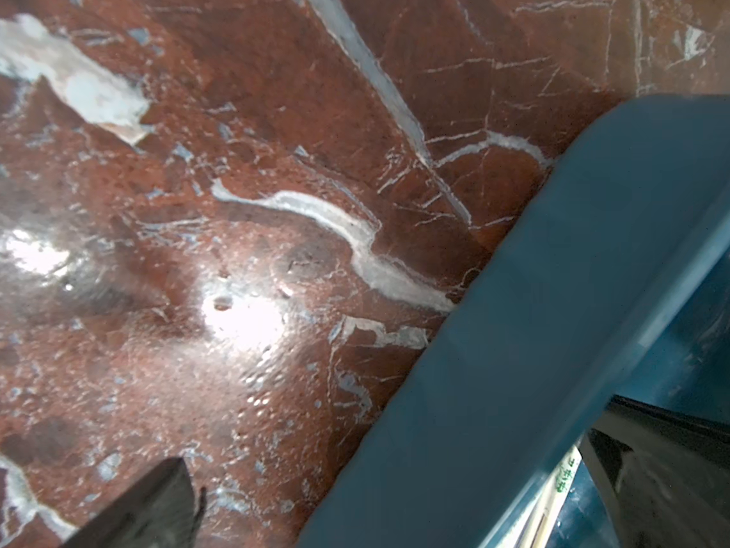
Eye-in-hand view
Prompt: What depth would a depth sensor at the camera report for the point at (x=2, y=91) (inches)? Leave out the unit.
Response: 3.6

Prompt: Under 10 inches from the camera, the point at (x=478, y=234)?
Response: yes

Prompt: Need depth of the point at (x=565, y=251) from the camera. Use inches. Leave out the unit.
Response: 4.4

Prompt: is the point at (x=222, y=525) nearer to camera compared to the point at (x=465, y=411)
Response: no

Prompt: Could you estimate how far the point at (x=554, y=273) is from the camera (inches)? Leave out the unit.
Response: 4.4

Prompt: Camera-to-point at (x=499, y=134) range (inches)? Leave out the unit.
Response: 5.0

